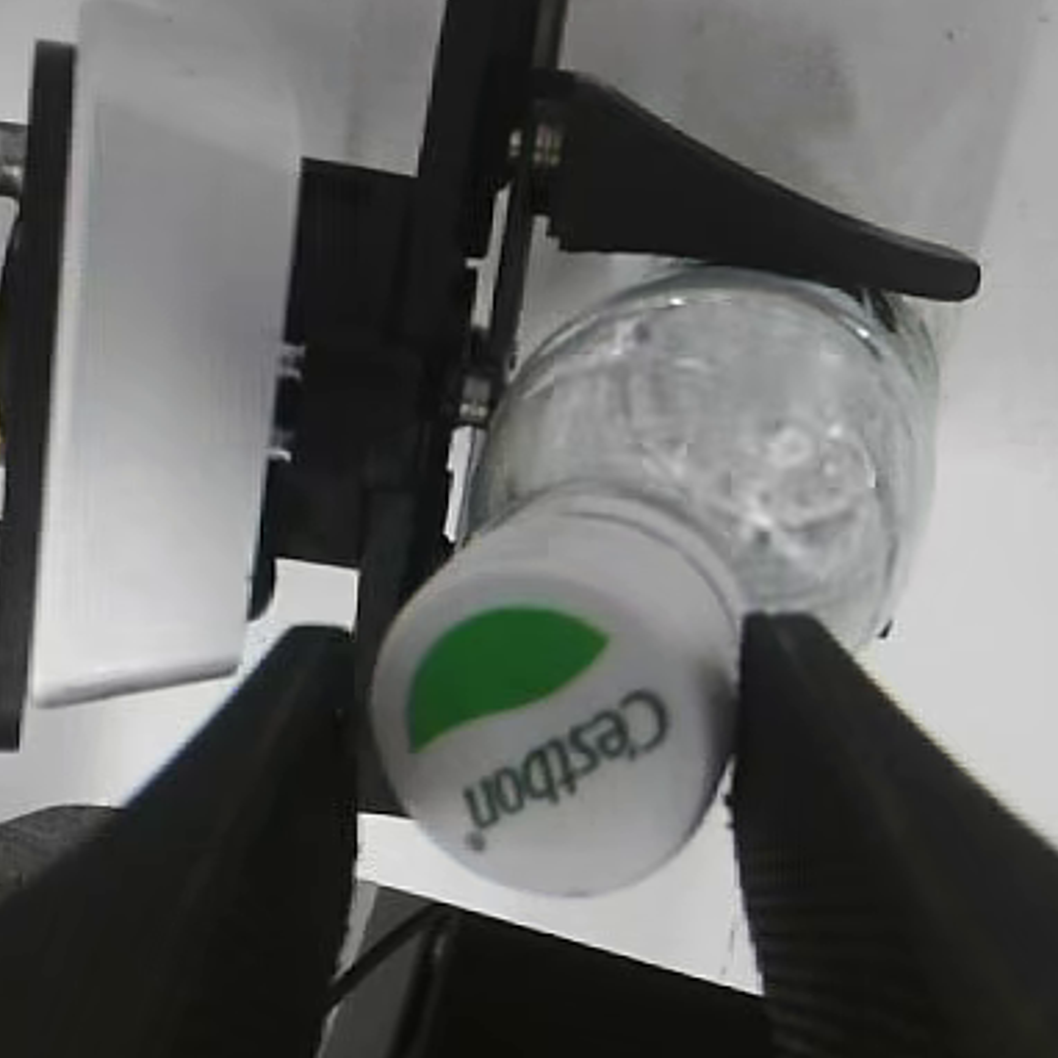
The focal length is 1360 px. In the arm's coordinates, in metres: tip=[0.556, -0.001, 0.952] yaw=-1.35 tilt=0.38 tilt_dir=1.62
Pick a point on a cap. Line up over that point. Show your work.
Cap: pixel (555, 704)
Spot straight below the gripper: (555, 709)
Gap right in the picture ~ 0.000 m
Gap up in the picture ~ 0.000 m
Picture right, in the arm's axes = (cos(yaw), sin(yaw)) = (cos(-1.35), sin(-1.35)) = (0.219, -0.976)
Picture up, in the arm's axes = (-sin(yaw), cos(yaw)) = (0.976, 0.219)
Move = gap right * picture right + gap up * picture up = 0.000 * (0.219, -0.976) + 0.000 * (0.976, 0.219) = (0.000, 0.000) m
Goal = tip + move = (0.556, -0.001) + (0.000, 0.000) = (0.556, -0.001) m
Distance to move = sqrt(0.000**2 + 0.000**2) = 0.000 m
Already lined up (within 0.02 m)? 0.000 < 0.02, so yes
